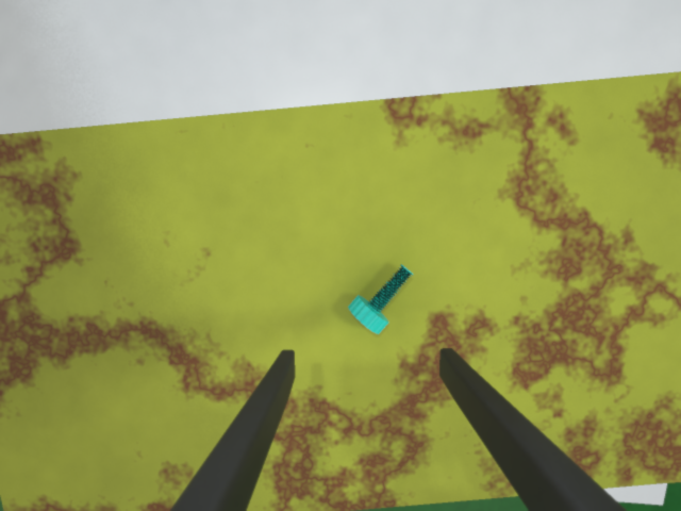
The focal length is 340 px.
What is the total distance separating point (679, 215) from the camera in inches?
9.68

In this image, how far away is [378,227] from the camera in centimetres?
24.6

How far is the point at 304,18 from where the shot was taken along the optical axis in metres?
0.231

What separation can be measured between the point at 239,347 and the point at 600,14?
1.141ft

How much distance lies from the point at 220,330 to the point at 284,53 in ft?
0.669

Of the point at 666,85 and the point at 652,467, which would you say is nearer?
the point at 666,85

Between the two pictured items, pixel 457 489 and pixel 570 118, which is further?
pixel 457 489

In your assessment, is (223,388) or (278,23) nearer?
(278,23)

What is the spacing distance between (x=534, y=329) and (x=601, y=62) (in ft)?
0.639

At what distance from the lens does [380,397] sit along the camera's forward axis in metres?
0.260

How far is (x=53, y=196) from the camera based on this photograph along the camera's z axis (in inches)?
9.53

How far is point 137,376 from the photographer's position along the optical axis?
25.7 centimetres

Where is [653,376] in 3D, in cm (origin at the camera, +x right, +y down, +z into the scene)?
(24.1, 9.3, 25.9)

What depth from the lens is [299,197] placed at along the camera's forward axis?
243mm

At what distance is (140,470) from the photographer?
26.5cm

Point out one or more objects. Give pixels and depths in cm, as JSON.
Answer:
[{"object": "bolt", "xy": [379, 301], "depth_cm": 23.2}]

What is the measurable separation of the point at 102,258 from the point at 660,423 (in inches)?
17.48

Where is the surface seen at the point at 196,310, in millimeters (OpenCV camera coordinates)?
(-108, 41, 252)
